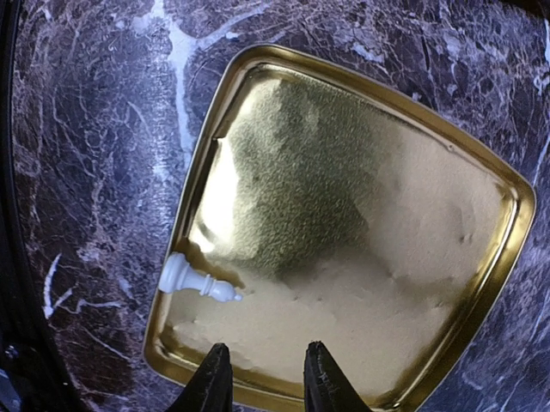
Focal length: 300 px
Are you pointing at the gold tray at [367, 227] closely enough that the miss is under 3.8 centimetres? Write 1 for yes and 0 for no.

0

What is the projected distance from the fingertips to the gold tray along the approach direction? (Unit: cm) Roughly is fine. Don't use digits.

Five centimetres

